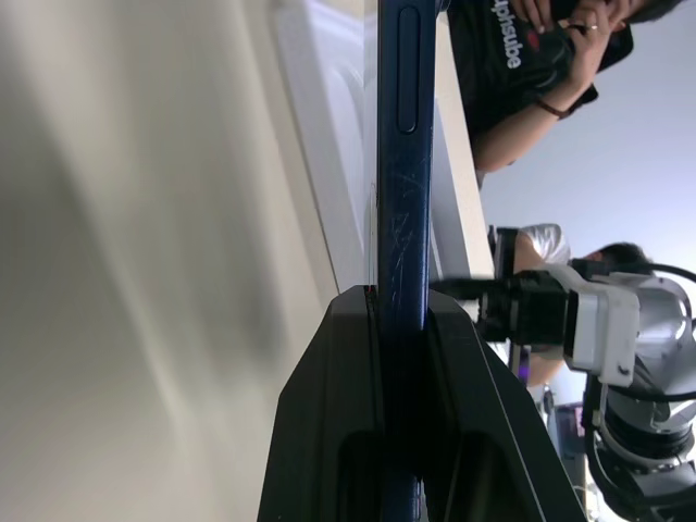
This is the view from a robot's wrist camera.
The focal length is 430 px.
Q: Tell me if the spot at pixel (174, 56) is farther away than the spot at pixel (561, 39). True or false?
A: False
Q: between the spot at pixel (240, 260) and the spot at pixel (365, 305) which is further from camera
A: The spot at pixel (240, 260)
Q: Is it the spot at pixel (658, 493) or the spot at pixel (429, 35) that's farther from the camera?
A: The spot at pixel (658, 493)
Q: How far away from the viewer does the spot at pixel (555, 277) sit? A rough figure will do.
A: Around 26 cm
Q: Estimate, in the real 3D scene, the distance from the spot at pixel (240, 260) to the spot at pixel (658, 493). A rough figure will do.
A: Around 37 cm
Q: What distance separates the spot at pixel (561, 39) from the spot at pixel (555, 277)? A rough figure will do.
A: Around 82 cm
